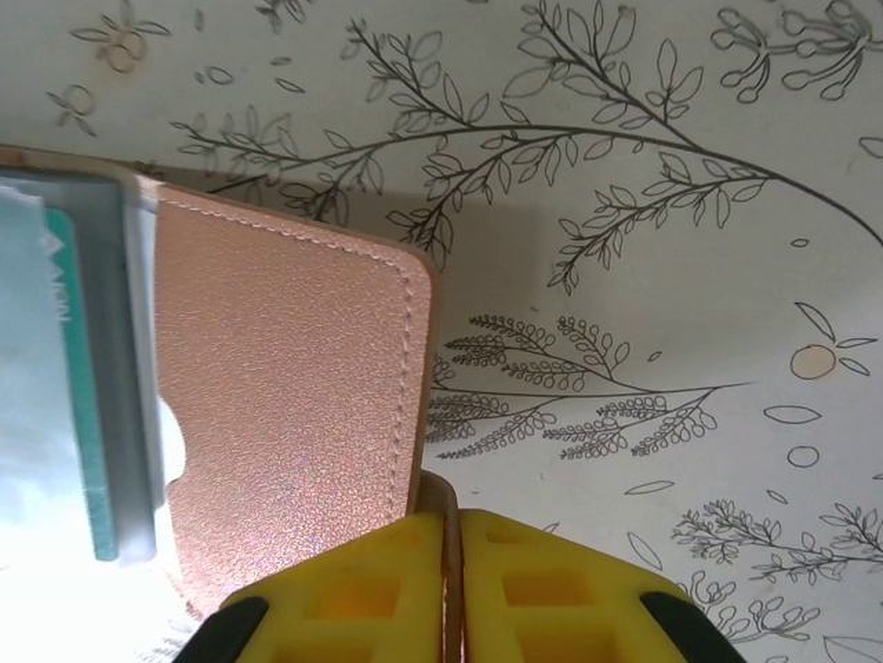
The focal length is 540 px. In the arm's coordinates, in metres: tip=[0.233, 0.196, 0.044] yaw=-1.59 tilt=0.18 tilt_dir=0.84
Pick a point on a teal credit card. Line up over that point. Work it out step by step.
Teal credit card: pixel (60, 242)
Spot straight below the gripper: (470, 438)
Offset right in the picture ≈ -0.075 m
Offset up in the picture ≈ 0.049 m
Picture right, in the arm's axes = (cos(yaw), sin(yaw)) = (cos(-1.59), sin(-1.59)) = (-0.019, -1.000)
Picture up, in the arm's axes = (-sin(yaw), cos(yaw)) = (1.000, -0.019)
Move = offset right × picture right + offset up × picture up = -0.075 × (-0.019, -1.000) + 0.049 × (1.000, -0.019) = (0.050, 0.074) m
Goal = tip + move = (0.233, 0.196) + (0.050, 0.074) = (0.283, 0.270) m
Distance to move = √(0.050² + 0.074²) = 0.089 m
Lined up before the move (within 0.02 m)? 0.089 ≥ 0.02, so no
